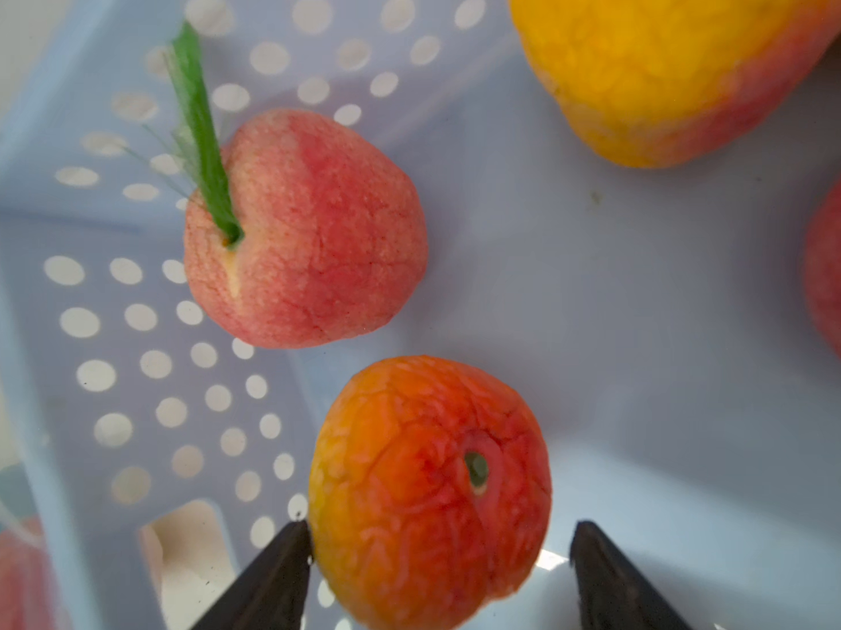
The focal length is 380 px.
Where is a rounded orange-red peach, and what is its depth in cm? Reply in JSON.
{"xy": [429, 480], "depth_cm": 7.6}
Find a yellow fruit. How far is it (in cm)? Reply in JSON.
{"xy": [662, 75], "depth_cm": 5.9}
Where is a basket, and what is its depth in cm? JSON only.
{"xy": [608, 284], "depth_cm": 10.6}
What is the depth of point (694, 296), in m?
0.098
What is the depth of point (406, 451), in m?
0.078
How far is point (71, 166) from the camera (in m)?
0.094
